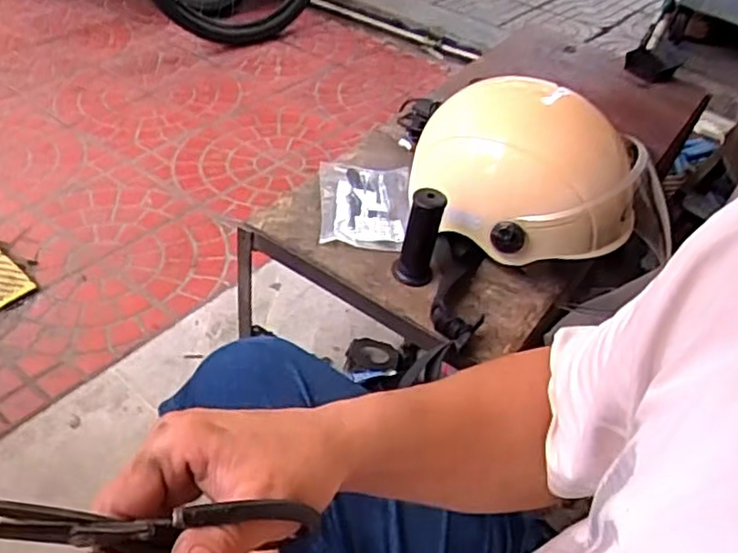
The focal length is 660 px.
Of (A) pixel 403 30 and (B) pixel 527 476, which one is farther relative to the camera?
(A) pixel 403 30

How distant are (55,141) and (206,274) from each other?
641 mm

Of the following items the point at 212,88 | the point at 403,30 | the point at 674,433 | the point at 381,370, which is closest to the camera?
the point at 674,433

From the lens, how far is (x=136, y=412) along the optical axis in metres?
0.98

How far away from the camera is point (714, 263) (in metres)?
0.31

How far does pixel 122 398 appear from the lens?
3.271ft

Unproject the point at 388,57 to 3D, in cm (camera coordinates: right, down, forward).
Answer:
(6.0, -68.4, 207.4)

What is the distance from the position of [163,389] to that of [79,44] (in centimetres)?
140.0

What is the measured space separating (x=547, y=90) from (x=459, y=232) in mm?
204

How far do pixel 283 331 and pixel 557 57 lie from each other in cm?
71.1

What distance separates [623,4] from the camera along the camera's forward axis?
2.49 metres

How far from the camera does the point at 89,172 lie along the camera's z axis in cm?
146.1

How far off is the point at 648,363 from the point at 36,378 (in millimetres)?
950

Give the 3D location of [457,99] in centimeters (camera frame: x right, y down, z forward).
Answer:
(10.3, -21.0, 79.2)

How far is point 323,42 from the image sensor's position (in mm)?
2079

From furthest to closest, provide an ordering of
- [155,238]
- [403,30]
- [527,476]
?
1. [403,30]
2. [155,238]
3. [527,476]

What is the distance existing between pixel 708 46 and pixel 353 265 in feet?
5.21

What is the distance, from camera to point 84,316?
1.11 m

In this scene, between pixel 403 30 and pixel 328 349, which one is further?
pixel 403 30

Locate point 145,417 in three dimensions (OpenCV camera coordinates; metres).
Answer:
(-0.338, 0.214, 0.982)

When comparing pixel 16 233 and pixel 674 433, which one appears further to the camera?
pixel 16 233

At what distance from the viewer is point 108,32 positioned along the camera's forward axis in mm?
2004

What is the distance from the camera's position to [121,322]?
1.11 meters
